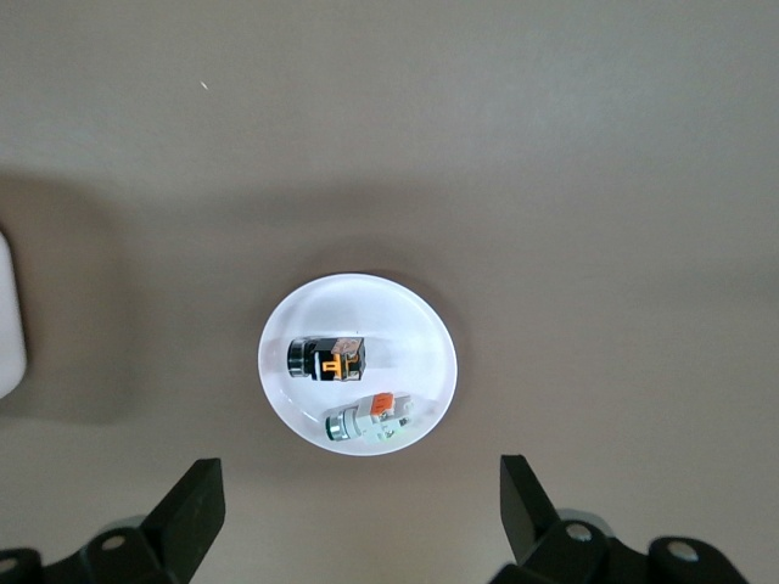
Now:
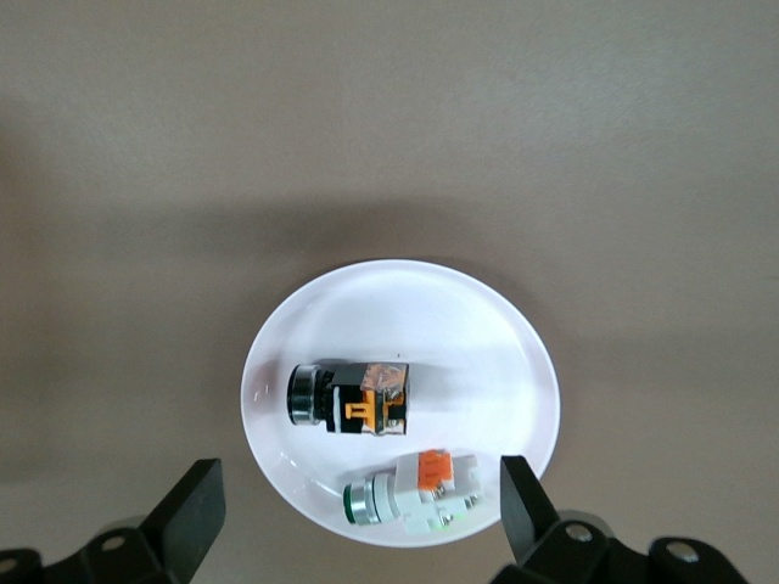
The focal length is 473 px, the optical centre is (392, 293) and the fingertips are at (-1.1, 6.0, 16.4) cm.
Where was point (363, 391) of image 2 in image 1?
[333, 354]
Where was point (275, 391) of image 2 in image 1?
[280, 356]
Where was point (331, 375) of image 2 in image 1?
[314, 345]
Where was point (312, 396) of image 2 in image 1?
[302, 358]
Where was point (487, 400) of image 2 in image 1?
[415, 360]
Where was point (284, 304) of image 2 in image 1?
[283, 302]
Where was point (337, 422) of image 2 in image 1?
[318, 374]
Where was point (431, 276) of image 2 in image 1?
[377, 283]
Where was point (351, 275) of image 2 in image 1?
[325, 283]
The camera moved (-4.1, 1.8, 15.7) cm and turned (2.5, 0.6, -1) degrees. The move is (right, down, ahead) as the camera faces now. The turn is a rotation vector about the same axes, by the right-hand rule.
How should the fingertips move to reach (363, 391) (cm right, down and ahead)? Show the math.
Same point in image 1: (333, 354)
Lens distortion: small
Corrected for the turn = (333, 354) rotated by (-2.5, -0.6, 1) degrees = (326, 374)
Parallax in x = 326 − 363 = -37 px
Pixels from centre = 326 − 392 = -66 px
Depth = (focal length × move right − pixels from centre × move ahead) / parallax = (473 × (-4.1) − (-66) × 15.7) / (-37) = (-1939.3 − (-1036.2)) / (-37) = -903.1 / (-37) = 24.4 cm
Right of the camera = (x − centre x) × depth / focal length = (363 − 392) × 24.4 / 473 = -1.5 cm
Down from the camera = (y − centre y) × depth / focal length = (391 − 293) × 24.4 / 473 = 5.1 cm
Offset = (right, down, depth) − fingertips = (-1.5, 5.1, 24.4) − (-1.1, 6.0, 16.4) = (-0.4, -0.9, 8.0) cm
Between the fingers? no
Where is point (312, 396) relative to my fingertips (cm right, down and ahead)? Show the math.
Same point in image 1: (302, 358)
Lens distortion: small
Corrected for the turn = (302, 358) rotated by (-2.5, -0.6, 1) degrees = (295, 378)
Parallax in y = 378 − 396 = -18 px
Pixels from centre = 378 − 293 = 85 px
Depth = (focal length × move down − pixels from centre × move ahead) / parallax = (473 × 1.8 − 85 × 15.7) / (-18) = (851.4 − 1334.5) / (-18) = -483.1 / (-18) = 26.8 cm
Right of the camera = (x − centre x) × depth / focal length = (312 − 392) × 26.8 / 473 = -4.5 cm
Down from the camera = (y − centre y) × depth / focal length = (396 − 293) × 26.8 / 473 = 5.8 cm
Offset = (right, down, depth) − fingertips = (-4.5, 5.8, 26.8) − (-1.1, 6.0, 16.4) = (-3.4, -0.2, 10.4) cm
Between the fingers? no
